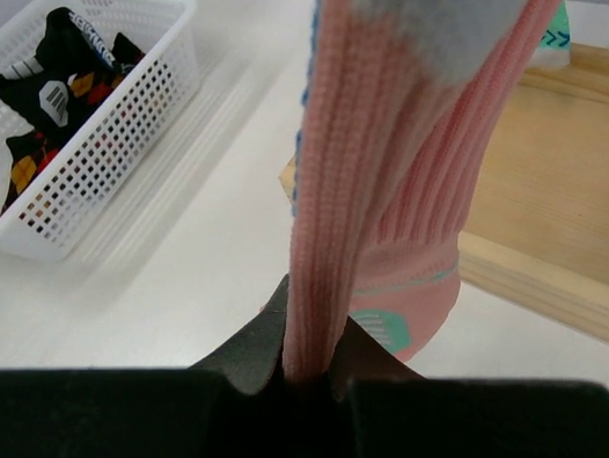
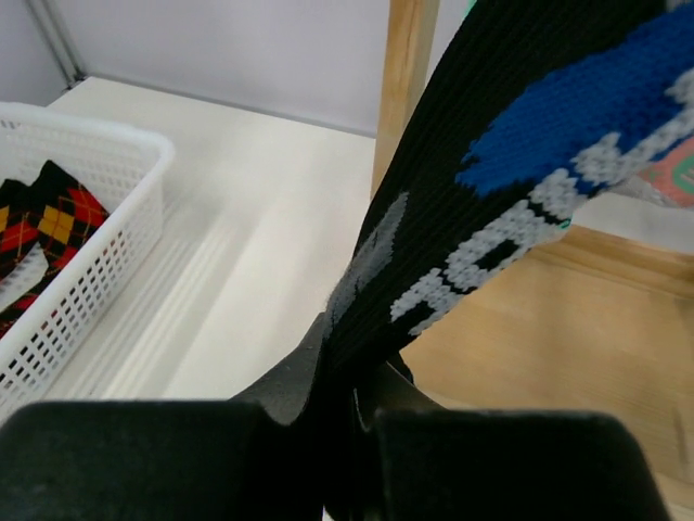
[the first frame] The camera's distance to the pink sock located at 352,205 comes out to 70 millimeters.
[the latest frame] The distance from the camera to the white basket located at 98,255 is 319 millimeters.
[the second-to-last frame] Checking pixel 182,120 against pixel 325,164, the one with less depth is pixel 325,164.
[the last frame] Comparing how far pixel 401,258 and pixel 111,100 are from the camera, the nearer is pixel 401,258.
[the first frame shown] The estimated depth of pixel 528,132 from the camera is 412 millimeters.
